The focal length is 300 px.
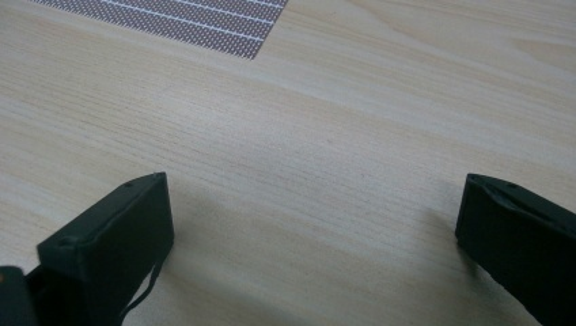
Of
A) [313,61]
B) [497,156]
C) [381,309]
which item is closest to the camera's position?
[381,309]

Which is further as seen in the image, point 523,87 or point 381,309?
point 523,87

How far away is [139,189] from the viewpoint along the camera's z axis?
0.232ft

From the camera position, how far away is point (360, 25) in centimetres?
14.3

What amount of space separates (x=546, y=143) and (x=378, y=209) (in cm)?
7.4

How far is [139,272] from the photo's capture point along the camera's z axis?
0.067m

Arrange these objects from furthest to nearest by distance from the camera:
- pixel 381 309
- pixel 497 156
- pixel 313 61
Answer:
1. pixel 313 61
2. pixel 497 156
3. pixel 381 309

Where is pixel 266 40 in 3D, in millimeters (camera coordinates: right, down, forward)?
(-10, -57, 138)

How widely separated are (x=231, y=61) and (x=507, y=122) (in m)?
0.118

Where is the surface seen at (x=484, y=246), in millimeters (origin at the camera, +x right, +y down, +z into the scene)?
(50, 22, 75)

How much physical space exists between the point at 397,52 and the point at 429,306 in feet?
0.345

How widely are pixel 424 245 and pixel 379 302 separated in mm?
24

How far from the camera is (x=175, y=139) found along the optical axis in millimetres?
114

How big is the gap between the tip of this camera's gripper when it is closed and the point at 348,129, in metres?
0.025

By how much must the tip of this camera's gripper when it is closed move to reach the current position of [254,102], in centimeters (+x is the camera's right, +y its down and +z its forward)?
(-2.2, -3.1, 0.9)

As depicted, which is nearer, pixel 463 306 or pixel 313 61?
pixel 463 306

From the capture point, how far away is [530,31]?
0.141 metres

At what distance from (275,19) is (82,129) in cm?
9.8

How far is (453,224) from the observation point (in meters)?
0.099

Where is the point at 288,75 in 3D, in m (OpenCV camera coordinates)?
(0.001, -0.038, 0.128)

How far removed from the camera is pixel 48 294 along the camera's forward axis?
5.0 centimetres

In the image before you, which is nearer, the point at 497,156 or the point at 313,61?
the point at 497,156

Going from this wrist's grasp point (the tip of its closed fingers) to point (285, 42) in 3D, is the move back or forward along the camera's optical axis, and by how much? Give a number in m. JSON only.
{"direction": "forward", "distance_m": 0.025}

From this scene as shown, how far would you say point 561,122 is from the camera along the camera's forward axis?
0.385 ft

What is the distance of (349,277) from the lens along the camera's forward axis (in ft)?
0.300

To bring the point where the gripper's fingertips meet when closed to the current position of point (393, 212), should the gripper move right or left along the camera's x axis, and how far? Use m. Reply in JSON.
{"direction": "right", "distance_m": 0.027}

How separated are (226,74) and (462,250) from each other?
0.368 feet
